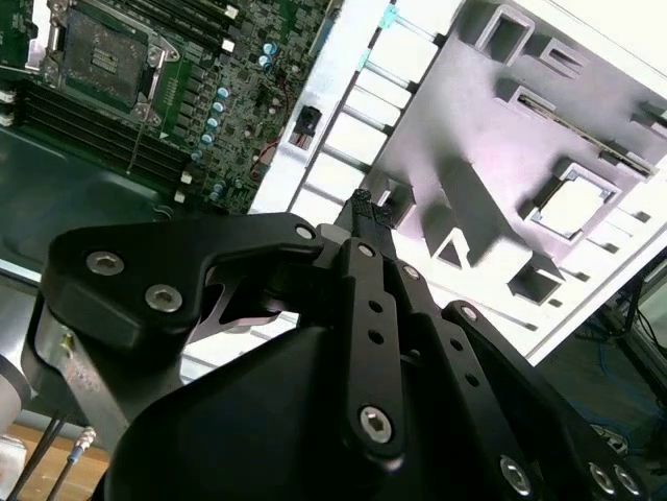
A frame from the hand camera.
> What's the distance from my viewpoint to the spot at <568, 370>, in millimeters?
1641 mm
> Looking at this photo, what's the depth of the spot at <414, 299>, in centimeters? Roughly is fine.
11 cm
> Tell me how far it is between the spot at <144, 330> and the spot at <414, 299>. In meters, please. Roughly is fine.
0.07 m
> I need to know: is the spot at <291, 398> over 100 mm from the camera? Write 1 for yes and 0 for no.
0
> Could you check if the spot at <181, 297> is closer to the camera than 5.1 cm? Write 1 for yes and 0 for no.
0
